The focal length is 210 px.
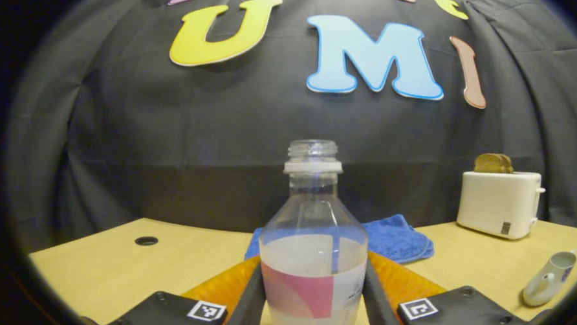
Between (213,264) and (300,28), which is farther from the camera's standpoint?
(300,28)

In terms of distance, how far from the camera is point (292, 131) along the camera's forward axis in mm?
464

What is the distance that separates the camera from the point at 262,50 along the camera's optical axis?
1.540ft

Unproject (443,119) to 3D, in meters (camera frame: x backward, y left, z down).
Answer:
(-0.441, -0.422, -0.138)

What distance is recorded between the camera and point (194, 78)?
47.5 cm

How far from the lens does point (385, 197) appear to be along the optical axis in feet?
1.501

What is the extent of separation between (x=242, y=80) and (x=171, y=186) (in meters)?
0.362

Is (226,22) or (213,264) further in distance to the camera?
(226,22)

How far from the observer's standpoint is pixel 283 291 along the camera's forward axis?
94 millimetres

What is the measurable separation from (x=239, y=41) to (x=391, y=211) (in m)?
0.658

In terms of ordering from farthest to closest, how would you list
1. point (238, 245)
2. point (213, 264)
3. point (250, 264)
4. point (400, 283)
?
point (238, 245) > point (213, 264) > point (250, 264) > point (400, 283)

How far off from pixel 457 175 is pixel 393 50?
450 mm

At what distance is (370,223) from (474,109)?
54.1 centimetres

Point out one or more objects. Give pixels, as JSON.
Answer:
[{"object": "water bottle", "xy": [312, 263]}]

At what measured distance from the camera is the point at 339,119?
458 mm

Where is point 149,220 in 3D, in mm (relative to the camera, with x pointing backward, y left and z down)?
(-519, 444, 201)

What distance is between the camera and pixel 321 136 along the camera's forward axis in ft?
1.509

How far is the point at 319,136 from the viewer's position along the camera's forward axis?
460 mm
